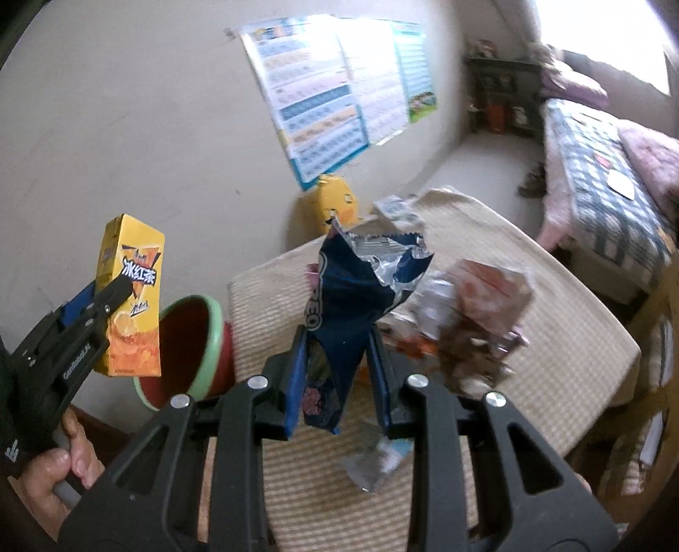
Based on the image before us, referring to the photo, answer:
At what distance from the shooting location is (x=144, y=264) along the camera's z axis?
172 millimetres

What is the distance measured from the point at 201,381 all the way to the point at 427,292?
32.4 centimetres

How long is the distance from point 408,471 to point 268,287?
37.2 cm

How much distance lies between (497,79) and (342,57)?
6.079ft

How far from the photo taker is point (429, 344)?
0.244 metres

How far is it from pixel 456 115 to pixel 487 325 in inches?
77.79

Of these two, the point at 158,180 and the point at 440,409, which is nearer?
the point at 440,409

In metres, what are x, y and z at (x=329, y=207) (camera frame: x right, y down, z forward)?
(-0.028, -0.191, 0.826)

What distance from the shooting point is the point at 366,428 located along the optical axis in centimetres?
25.2

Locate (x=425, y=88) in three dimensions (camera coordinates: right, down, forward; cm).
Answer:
(50.0, -102.1, 118.1)

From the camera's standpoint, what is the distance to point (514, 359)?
0.253m

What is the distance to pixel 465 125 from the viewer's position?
177.0 cm

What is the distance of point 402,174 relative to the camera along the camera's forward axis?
124.5cm

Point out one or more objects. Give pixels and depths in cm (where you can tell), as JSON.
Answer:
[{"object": "bed", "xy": [603, 178]}, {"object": "crumpled blue snack wrapper", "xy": [357, 289], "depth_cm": 10.8}, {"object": "yellow toy", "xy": [335, 204], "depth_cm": 84.2}, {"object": "green-rimmed red bin", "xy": [191, 340], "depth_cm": 48.9}, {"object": "checked table", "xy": [531, 263]}]

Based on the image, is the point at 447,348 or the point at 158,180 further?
the point at 158,180

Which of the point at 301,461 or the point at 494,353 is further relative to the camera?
the point at 301,461

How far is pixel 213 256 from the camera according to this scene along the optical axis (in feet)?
2.168

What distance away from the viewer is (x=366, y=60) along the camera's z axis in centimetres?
81.0
